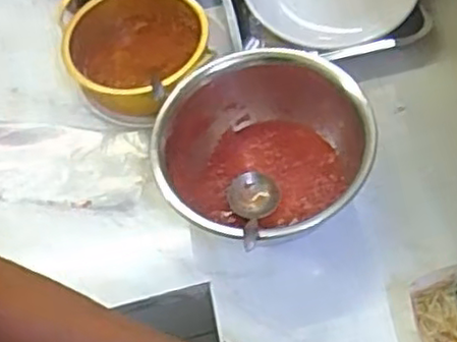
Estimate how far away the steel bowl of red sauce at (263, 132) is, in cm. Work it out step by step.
Endpoints: (151, 143), (377, 143)
Actual size: about 25.3 cm
Apparent size = 377 - 151 = 226 px
Focal length: about 680 px
Depth = focal length * actual size / apparent size = 680 * 25.3 / 226 = 76.1 cm
